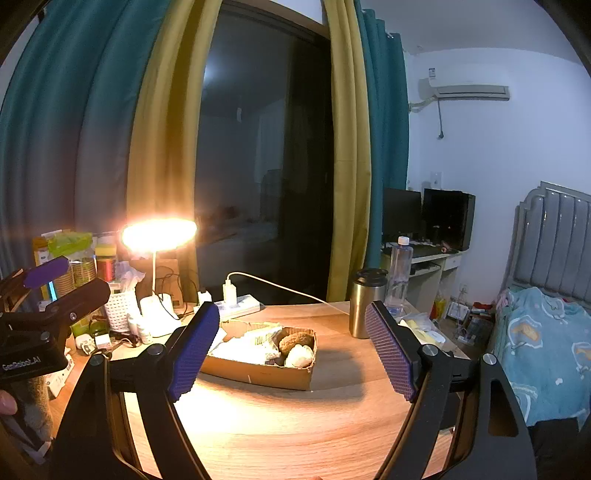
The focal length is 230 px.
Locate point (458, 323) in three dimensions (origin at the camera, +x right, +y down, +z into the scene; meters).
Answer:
(1.530, 0.757, 1.582)

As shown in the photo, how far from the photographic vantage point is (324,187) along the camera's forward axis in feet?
3.878

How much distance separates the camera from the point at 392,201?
1.490 metres

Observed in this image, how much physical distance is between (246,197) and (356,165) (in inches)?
21.23

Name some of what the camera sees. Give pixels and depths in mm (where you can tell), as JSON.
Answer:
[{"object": "bed", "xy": [546, 339]}, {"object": "lit desk lamp", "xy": [159, 235], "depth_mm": 388}, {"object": "water bottle", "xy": [401, 273]}, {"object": "shallow cardboard box", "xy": [258, 371], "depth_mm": 348}, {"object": "steel tumbler", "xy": [366, 308]}, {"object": "round wooden table", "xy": [295, 425], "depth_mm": 281}]

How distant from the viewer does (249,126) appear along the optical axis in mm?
1009

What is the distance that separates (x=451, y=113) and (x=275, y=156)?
1.795 meters

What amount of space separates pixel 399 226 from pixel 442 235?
0.396 meters

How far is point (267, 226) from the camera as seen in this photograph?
1.113 m

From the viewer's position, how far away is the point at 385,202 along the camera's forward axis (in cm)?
146.5

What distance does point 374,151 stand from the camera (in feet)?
3.526

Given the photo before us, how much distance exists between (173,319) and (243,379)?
0.288 meters

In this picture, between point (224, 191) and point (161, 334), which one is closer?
point (161, 334)

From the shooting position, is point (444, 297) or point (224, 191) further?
point (444, 297)

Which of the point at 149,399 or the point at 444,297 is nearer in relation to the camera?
the point at 149,399

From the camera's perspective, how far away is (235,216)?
1013 mm

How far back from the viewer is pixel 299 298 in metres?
1.181

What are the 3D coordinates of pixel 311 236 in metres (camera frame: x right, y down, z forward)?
(0.106, -0.027, 1.227)
